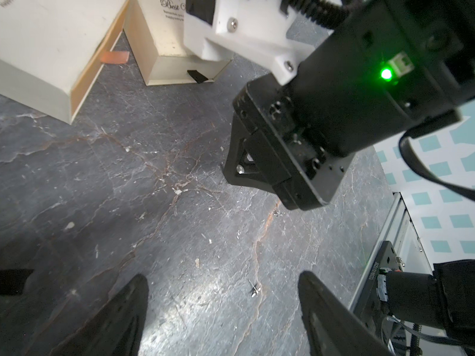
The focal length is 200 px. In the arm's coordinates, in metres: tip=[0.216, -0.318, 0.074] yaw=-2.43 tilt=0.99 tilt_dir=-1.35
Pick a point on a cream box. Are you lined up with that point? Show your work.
Cream box: pixel (27, 52)
Going straight down, the gripper lands at: (171, 274)
Offset right in the image ≈ -0.097 m
Offset up in the image ≈ 0.098 m
Image right, in the arm's axes = (cos(yaw), sin(yaw)) = (cos(-2.43), sin(-2.43)) = (-0.757, -0.653)
Image up, in the arm's axes = (-sin(yaw), cos(yaw)) = (0.653, -0.757)
Move = offset right × image right + offset up × image up = -0.097 × (-0.757, -0.653) + 0.098 × (0.653, -0.757) = (0.137, -0.011) m
New position = tip + move = (0.216, -0.318) + (0.137, -0.011) = (0.353, -0.329) m
Length of the move = √(0.137² + (-0.011)²) = 0.137 m
Lined up (within 0.02 m)? 0.137 ≥ 0.02, so no
